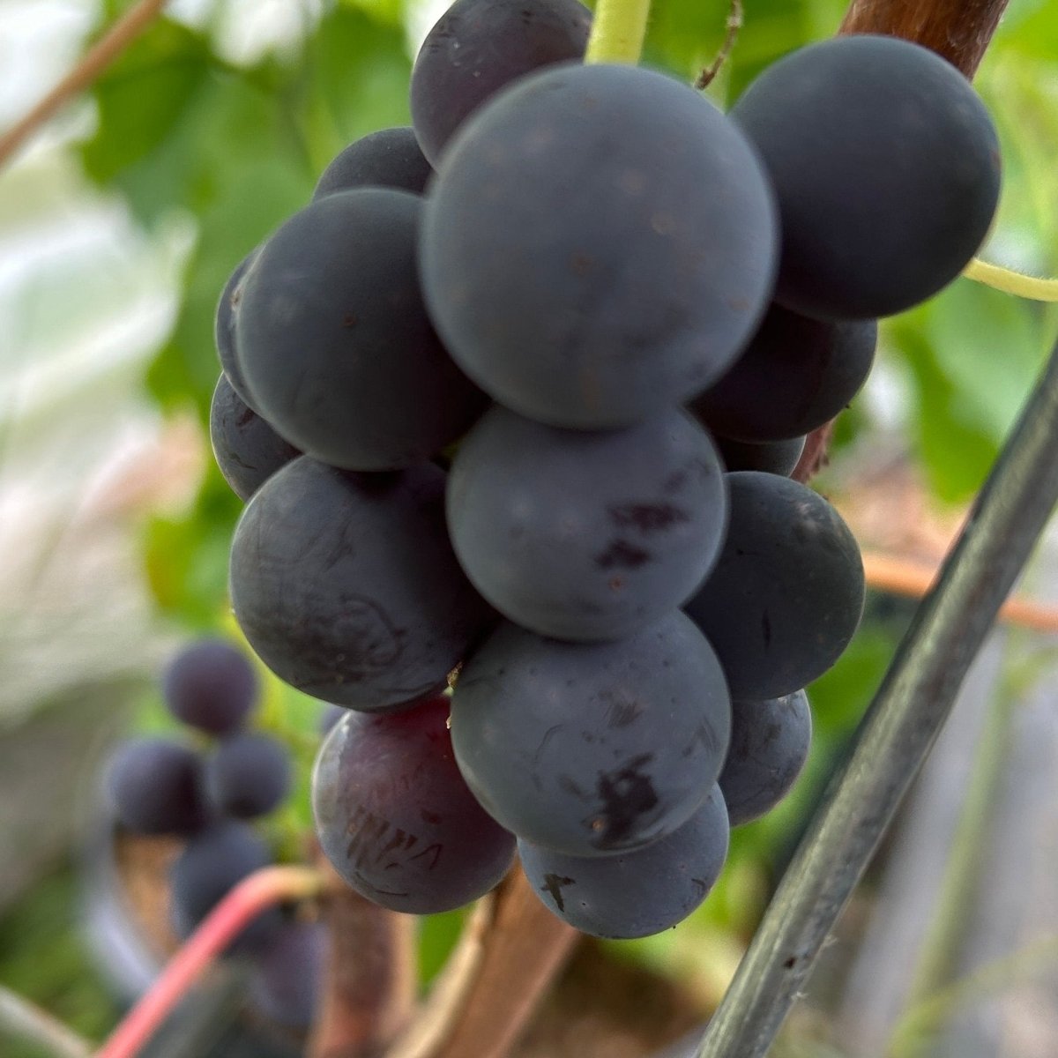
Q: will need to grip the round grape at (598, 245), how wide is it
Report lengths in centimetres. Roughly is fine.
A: 2 cm
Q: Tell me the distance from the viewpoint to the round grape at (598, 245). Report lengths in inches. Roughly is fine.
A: 4 in
